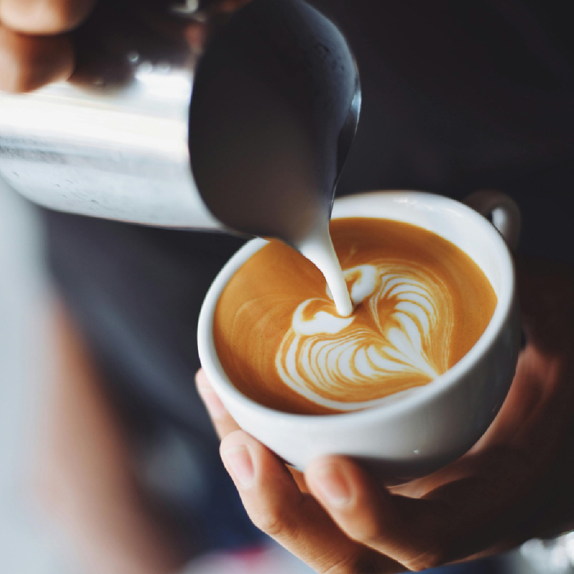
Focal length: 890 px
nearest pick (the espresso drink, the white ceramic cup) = the white ceramic cup
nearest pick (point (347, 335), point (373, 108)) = point (347, 335)
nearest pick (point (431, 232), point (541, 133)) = point (431, 232)
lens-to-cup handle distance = 33.1 cm
